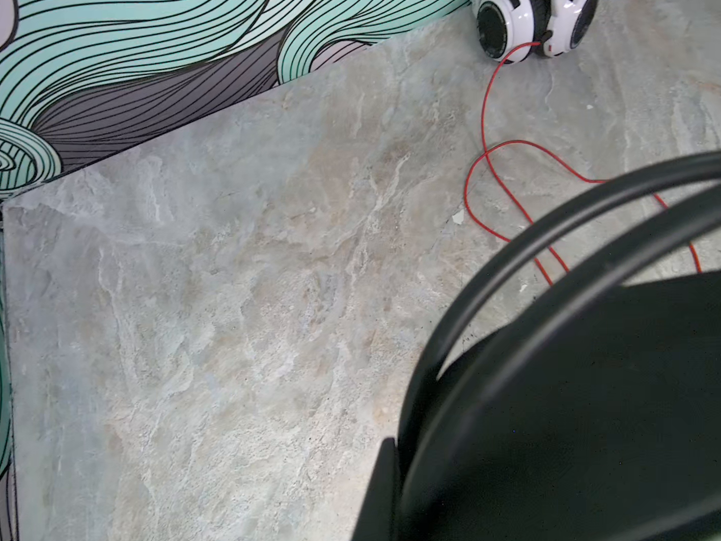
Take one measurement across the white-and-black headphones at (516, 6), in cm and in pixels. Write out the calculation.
Physical size ≈ 15.9 cm
Edges: (472, 9), (597, 1)
Size in the image = sqrt((597 - 472)^2 + (9 - 1)^2) = 125 px
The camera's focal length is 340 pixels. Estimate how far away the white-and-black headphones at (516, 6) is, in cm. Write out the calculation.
Distance from the camera = focal length * physical size / size in the image = 340 * 15.9 / 125 = 43.2 cm
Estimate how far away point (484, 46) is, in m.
0.50
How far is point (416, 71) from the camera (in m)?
0.52
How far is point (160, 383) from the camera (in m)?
0.39
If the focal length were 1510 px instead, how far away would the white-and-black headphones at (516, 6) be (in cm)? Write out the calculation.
Distance from the camera = focal length * physical size / size in the image = 1510 * 15.9 / 125 = 192.1 cm
